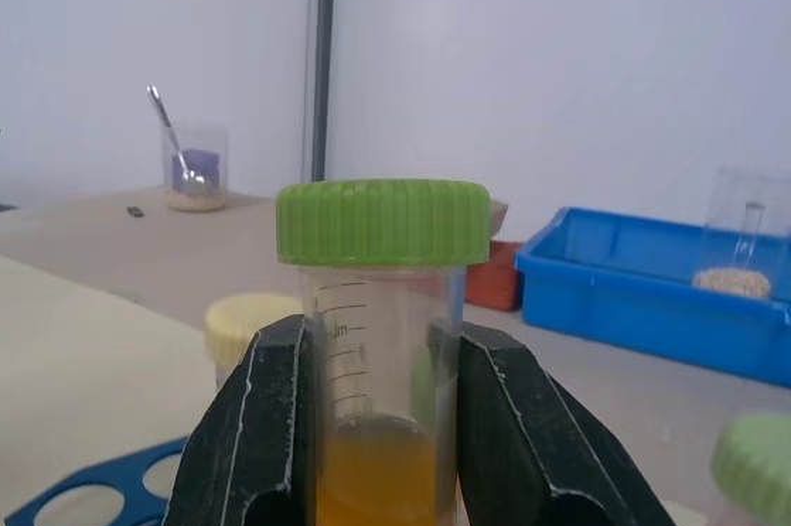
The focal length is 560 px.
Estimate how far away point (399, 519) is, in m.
0.082
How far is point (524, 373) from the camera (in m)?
0.073
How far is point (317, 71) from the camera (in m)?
1.008
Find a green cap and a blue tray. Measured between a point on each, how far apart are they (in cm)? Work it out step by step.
Green cap: pixel (345, 224), depth ≈ 7.5 cm
Blue tray: pixel (587, 287), depth ≈ 41.0 cm
Difference in the image plane ≈ 18.7 cm
Depth difference = 41.0 - 7.5 = 33.5 cm
Distance = sqrt(difference in the image plane^2 + depth difference^2) = sqrt(18.7^2 + 33.5^2) = 38.4 cm
